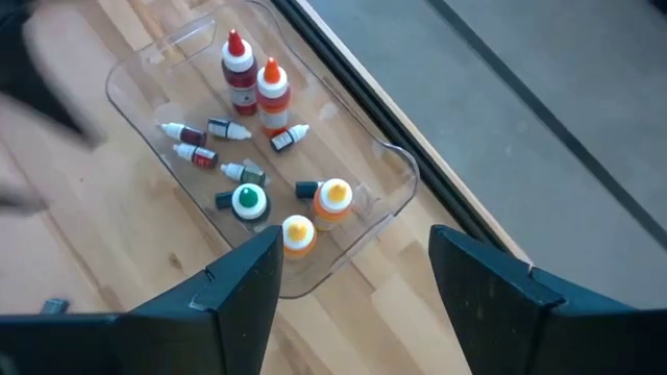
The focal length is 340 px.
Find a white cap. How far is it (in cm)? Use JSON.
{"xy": [297, 223], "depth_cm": 27.0}
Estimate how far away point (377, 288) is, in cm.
37.0
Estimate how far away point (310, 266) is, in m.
0.366
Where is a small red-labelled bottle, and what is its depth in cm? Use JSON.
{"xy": [240, 63], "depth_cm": 31.7}
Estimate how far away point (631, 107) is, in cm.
162.2
